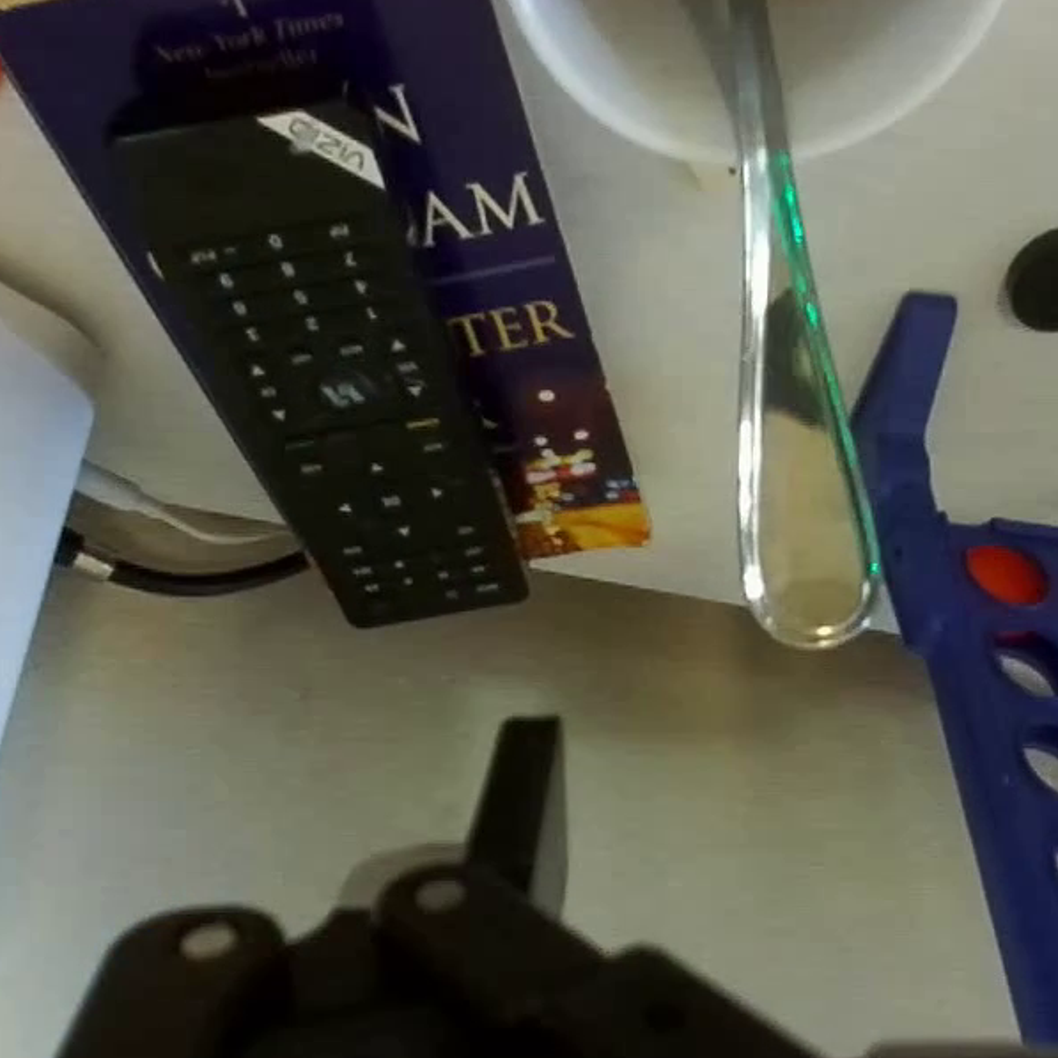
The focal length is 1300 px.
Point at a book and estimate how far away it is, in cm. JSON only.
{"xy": [144, 36], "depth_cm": 26.7}
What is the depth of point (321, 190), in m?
0.269
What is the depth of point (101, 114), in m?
0.278
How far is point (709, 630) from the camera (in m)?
0.516
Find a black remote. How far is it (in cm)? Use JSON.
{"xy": [270, 218], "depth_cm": 27.2}
